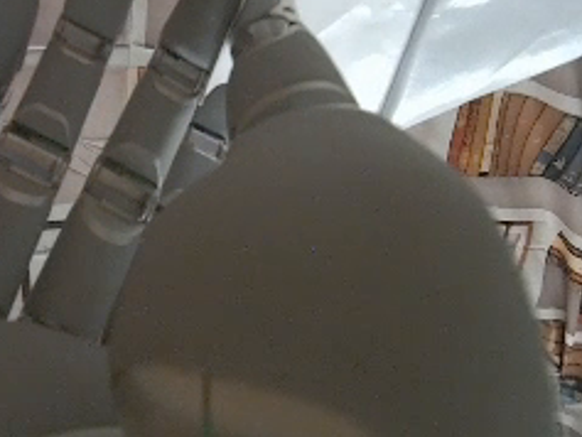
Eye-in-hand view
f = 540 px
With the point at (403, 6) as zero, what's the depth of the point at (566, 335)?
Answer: ~838 millimeters
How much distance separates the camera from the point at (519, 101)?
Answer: ~804 millimeters
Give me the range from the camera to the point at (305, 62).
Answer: ~110 millimeters
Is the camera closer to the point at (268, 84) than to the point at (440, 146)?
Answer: Yep
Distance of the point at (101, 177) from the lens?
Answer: ~114 millimeters
